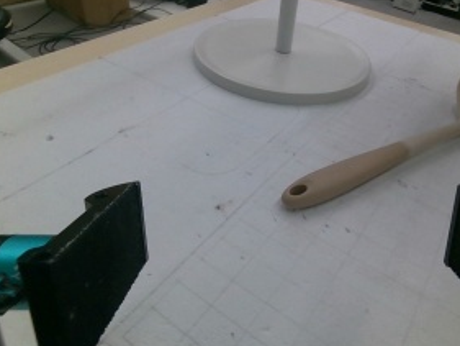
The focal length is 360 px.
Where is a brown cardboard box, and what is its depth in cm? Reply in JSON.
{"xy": [92, 4], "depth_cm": 192.1}
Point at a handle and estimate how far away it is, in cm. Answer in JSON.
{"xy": [328, 182], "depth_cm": 25.5}
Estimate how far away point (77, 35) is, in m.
1.880
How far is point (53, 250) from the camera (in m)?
0.065
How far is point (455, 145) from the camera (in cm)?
33.3
